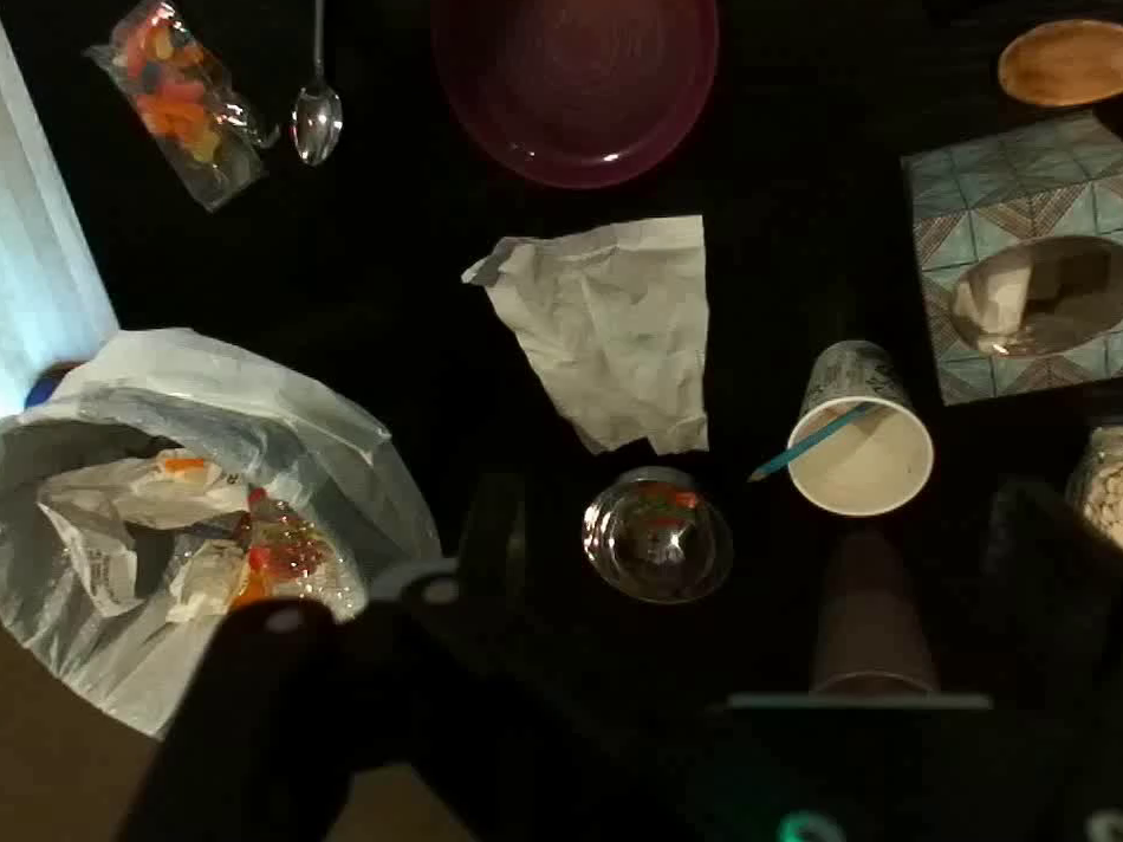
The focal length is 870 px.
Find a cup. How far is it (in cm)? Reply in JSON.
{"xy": [850, 370], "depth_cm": 56.9}
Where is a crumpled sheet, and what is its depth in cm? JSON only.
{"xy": [621, 334], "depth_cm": 64.8}
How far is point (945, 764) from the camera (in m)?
0.087
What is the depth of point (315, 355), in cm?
73.9
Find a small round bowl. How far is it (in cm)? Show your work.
Pixel: (640, 556)
Opposite edges: (611, 485), (704, 597)
Apparent span = sqrt((704 - 611)^2 + (597 - 485)^2) = 146 px
Real span: about 11.8 cm
Depth = focal length * real span / apparent span = 870 * 11.8 / 146 = 70.3 cm
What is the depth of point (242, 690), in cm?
9.5
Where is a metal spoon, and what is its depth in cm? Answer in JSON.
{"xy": [315, 123], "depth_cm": 61.5}
